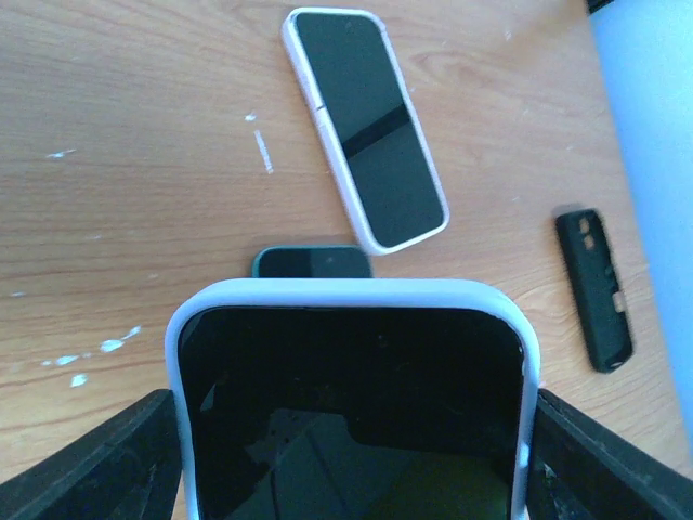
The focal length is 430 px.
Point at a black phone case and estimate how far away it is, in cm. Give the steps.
Position in the image: (600, 302)
Edges: (576, 211), (617, 368)
Apparent size = √((617 − 576)² + (368 − 211)²) = 162 px
Real size ≈ 15.1 cm
Distance = focal length × real size / apparent size = 430 × 15.1 / 162 = 40.1 cm
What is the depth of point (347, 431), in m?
0.086
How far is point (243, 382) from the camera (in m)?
0.085
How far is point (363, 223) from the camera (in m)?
0.242
